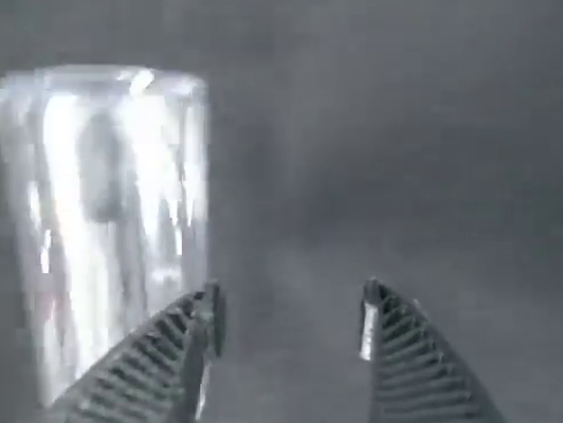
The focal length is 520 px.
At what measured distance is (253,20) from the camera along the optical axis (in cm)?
12.0

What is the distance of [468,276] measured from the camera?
0.457 ft

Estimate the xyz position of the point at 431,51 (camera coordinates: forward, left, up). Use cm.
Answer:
(12.1, -3.4, 3.6)

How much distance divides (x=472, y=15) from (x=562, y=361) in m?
0.097

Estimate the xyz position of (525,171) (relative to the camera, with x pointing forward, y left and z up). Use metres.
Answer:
(0.129, -0.059, 0.010)

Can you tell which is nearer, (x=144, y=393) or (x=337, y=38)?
(x=144, y=393)

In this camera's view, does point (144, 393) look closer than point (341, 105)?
Yes

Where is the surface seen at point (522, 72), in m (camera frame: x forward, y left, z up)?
(0.121, -0.054, 0.031)

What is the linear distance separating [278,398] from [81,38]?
112 millimetres

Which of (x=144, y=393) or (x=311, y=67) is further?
(x=311, y=67)

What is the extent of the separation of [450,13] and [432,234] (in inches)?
2.06

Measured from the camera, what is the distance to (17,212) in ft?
0.454

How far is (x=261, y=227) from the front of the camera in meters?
0.136

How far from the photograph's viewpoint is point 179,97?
4.94 inches

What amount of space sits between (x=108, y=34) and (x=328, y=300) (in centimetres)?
8.7

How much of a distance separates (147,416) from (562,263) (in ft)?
0.358

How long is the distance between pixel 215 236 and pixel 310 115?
0.040 meters

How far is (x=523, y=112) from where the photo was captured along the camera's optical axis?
4.88 inches

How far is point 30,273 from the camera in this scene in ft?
0.470

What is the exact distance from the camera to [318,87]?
0.124m

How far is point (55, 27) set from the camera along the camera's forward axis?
12.3cm
